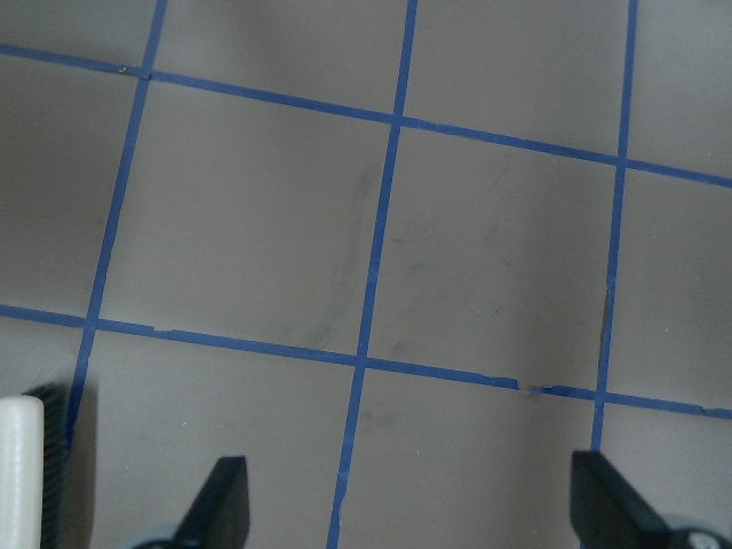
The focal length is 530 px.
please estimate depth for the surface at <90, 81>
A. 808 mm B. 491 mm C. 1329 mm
B. 491 mm
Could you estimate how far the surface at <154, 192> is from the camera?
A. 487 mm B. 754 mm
A. 487 mm
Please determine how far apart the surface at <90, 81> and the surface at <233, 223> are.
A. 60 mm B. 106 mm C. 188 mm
C. 188 mm
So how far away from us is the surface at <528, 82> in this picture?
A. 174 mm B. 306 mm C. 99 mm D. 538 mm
D. 538 mm
